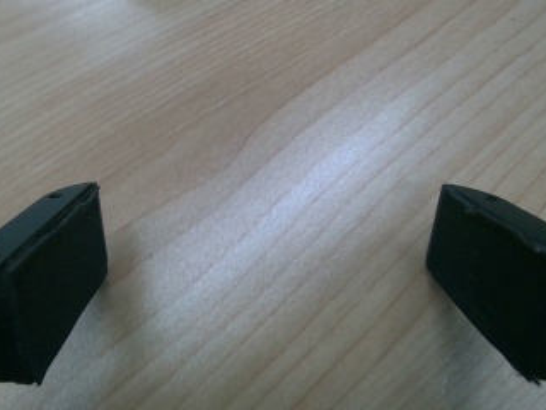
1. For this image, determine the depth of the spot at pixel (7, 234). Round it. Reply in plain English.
From the lens, the spot at pixel (7, 234) is about 6 centimeters away.
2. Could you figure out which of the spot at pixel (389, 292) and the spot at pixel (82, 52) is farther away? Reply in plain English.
When the spot at pixel (389, 292) and the spot at pixel (82, 52) are compared by camera distance, the farther is the spot at pixel (82, 52).
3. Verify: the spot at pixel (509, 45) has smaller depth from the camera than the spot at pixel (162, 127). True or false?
False.
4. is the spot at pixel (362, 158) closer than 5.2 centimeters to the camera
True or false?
False.
